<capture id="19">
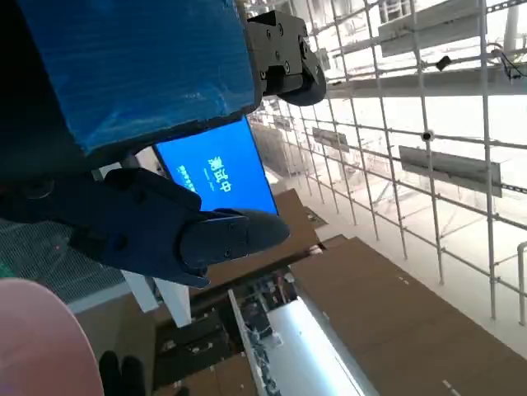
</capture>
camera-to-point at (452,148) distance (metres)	2.93
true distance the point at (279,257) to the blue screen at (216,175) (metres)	2.49
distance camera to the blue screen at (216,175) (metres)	1.22
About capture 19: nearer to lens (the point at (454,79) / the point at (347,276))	point at (454,79)
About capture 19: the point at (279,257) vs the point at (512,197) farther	point at (279,257)
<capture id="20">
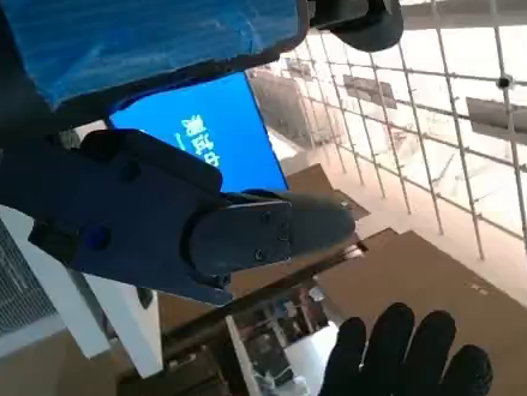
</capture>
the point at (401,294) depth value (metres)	2.99
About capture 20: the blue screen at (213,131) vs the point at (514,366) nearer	blue screen at (213,131)
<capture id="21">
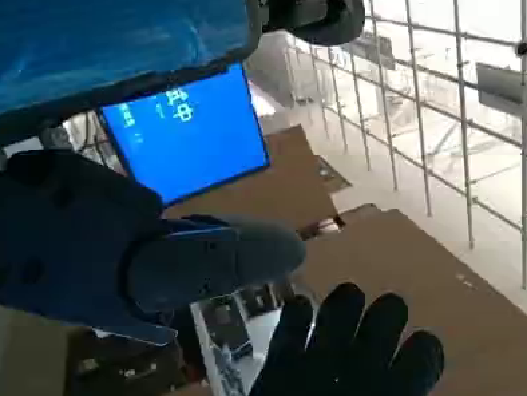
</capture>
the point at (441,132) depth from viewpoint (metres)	4.11
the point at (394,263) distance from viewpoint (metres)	3.16
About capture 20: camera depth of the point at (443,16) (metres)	3.30
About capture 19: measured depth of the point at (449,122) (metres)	2.85
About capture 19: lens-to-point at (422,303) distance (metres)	2.56
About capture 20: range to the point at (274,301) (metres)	3.46
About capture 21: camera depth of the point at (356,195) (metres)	4.42
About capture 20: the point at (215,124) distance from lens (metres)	1.18
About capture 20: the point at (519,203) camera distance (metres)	3.26
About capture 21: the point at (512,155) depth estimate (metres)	3.49
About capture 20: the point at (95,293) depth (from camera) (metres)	1.08
